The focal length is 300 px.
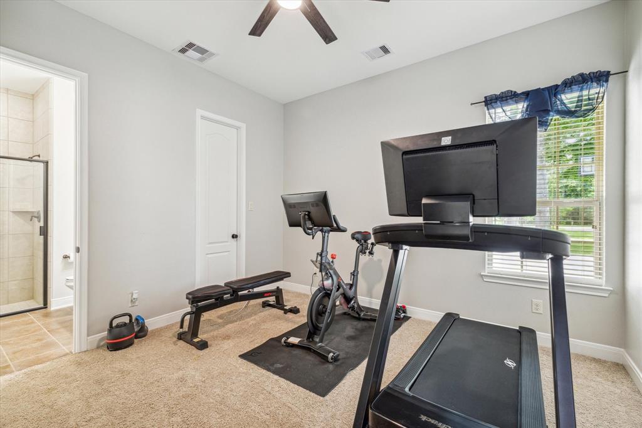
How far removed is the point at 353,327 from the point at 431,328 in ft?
2.62

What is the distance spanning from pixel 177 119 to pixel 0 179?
8.14ft

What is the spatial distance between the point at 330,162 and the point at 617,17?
2.99 metres

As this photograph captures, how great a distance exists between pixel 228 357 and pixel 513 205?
7.72ft

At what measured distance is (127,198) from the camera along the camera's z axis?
286 cm

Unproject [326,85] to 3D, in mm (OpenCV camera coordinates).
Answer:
(81, -1754, 4043)

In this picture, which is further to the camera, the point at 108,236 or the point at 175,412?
the point at 108,236

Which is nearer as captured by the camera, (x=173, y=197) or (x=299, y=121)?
(x=173, y=197)

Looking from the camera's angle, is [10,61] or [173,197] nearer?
[10,61]

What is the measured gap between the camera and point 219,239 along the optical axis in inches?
151

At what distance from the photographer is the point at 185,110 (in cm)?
335

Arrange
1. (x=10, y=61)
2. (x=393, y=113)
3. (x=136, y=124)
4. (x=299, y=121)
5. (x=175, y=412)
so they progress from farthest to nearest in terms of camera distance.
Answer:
(x=299, y=121) → (x=393, y=113) → (x=136, y=124) → (x=10, y=61) → (x=175, y=412)

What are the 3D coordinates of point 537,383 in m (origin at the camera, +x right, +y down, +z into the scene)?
(1.10, 0.86, 1.50)

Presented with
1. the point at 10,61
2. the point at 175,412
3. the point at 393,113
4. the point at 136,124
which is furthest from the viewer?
the point at 393,113

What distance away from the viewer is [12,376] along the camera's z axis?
7.11ft

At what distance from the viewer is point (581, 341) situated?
2543 mm

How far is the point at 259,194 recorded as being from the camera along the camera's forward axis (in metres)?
4.32

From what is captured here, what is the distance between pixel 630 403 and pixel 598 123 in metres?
2.09

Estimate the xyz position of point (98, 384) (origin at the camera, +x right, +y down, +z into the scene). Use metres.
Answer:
(-1.55, 1.19, 2.07)

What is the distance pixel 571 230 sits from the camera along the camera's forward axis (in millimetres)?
2594

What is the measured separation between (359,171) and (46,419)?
3468 millimetres

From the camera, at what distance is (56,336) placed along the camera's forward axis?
2.90 m

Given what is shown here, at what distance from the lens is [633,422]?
5.62 feet
